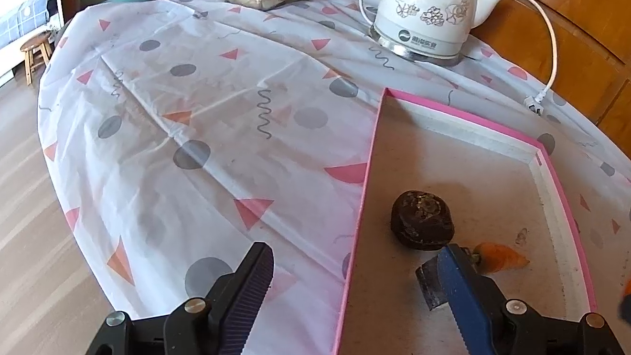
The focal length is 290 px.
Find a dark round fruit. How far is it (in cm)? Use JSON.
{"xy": [422, 220], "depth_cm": 17.3}
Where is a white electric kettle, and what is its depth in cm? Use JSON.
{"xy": [429, 6], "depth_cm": 34.3}
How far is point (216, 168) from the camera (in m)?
0.192
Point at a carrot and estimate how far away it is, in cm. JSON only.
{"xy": [498, 257], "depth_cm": 17.1}
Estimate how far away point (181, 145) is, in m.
0.198
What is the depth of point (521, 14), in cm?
39.8
